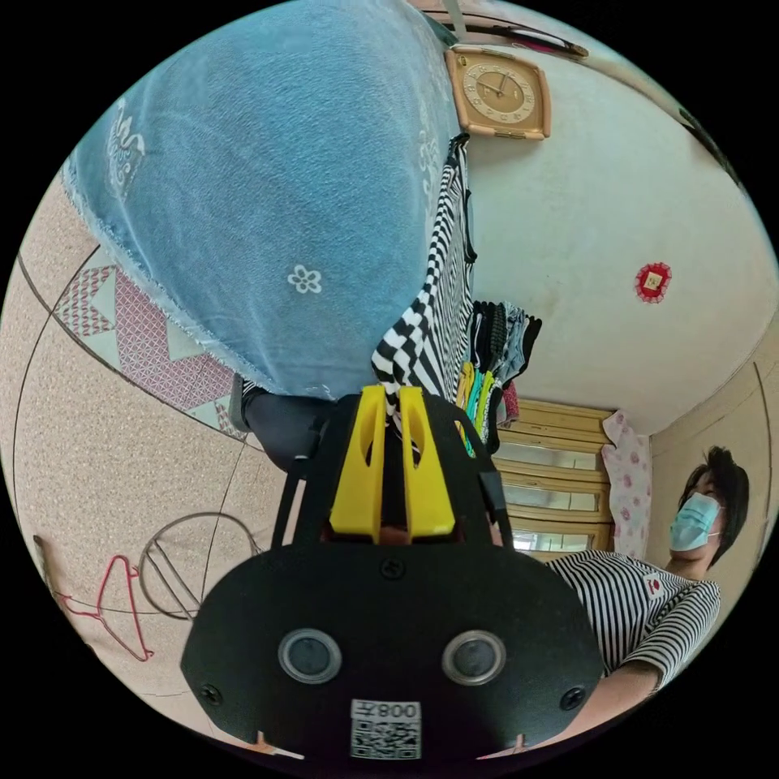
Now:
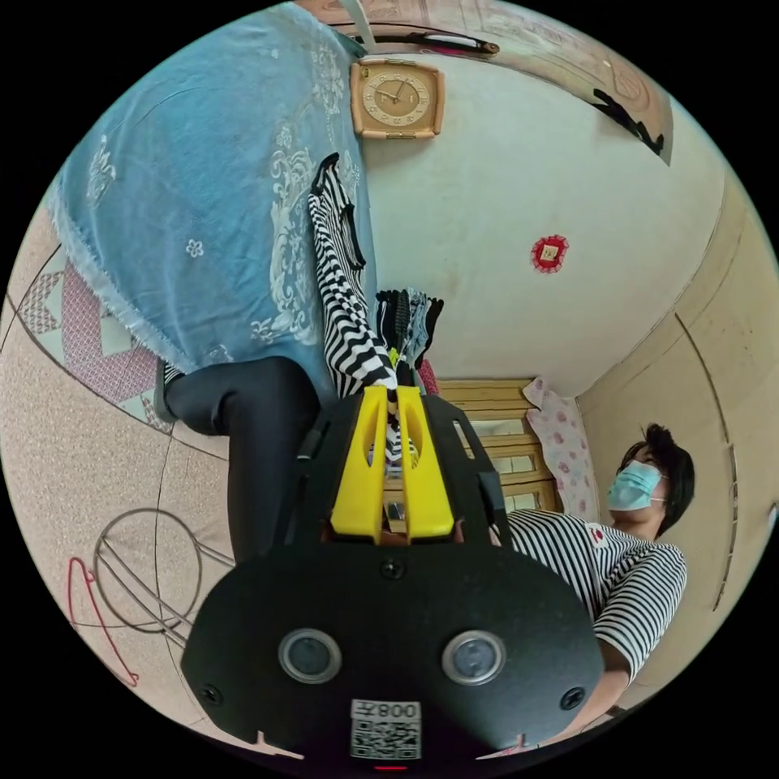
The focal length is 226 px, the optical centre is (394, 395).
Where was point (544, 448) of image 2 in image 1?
[612, 489]
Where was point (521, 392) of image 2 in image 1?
[600, 424]
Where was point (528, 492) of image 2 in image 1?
[583, 534]
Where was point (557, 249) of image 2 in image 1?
[660, 278]
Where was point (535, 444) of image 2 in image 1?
[604, 483]
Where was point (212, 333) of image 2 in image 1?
[315, 376]
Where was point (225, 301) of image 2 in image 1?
[345, 354]
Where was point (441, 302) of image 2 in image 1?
[538, 321]
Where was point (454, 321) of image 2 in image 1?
[546, 341]
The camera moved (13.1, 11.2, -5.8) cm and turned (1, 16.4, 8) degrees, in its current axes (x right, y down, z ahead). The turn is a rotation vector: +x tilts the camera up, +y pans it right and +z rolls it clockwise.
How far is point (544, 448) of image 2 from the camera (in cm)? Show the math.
In image 1: (612, 489)
Lens distortion: too large to triangulate
Depth by eye ≈ 208.2 cm
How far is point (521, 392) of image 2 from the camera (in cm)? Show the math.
In image 1: (600, 424)
Lens distortion: too large to triangulate
Depth by eye ≈ 247.4 cm
